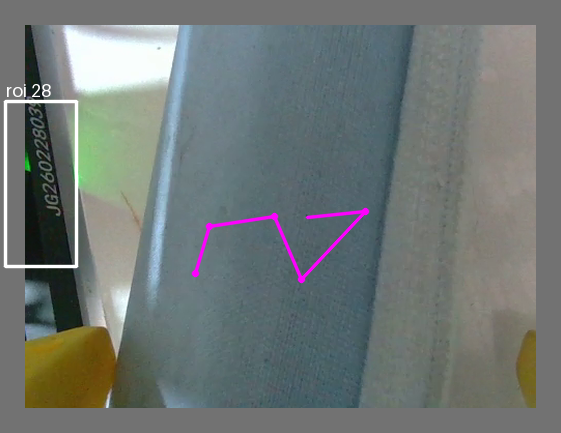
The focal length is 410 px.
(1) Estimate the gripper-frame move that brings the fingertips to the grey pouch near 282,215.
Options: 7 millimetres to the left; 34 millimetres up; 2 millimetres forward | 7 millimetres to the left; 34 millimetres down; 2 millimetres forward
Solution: 7 millimetres to the left; 34 millimetres up; 2 millimetres forward
